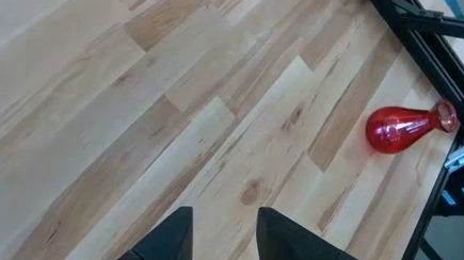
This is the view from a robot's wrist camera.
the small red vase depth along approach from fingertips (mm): 360
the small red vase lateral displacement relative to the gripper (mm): 262 right
